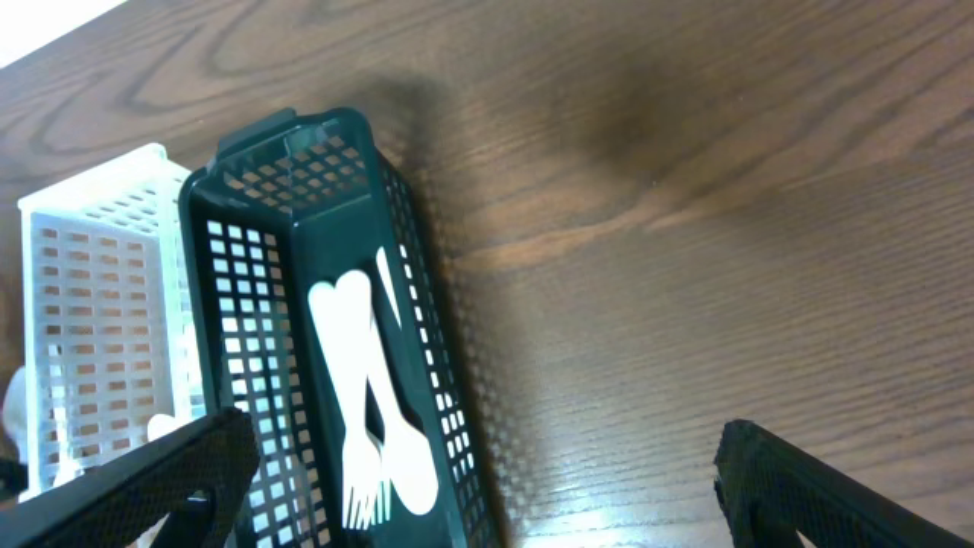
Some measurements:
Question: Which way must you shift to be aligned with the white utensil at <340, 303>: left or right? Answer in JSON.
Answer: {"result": "left"}

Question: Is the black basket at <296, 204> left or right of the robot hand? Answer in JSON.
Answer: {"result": "left"}

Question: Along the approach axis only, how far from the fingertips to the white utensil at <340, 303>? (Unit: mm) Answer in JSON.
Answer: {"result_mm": 215}

